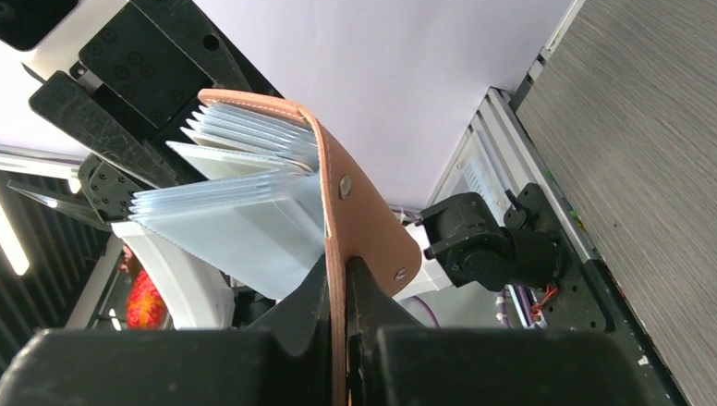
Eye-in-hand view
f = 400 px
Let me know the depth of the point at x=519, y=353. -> 3.3 centimetres
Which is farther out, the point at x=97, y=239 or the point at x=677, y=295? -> the point at x=97, y=239
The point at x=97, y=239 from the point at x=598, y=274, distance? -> 459.9 centimetres
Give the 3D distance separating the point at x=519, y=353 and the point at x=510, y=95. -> 67.3 centimetres
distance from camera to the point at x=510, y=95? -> 64.0 centimetres
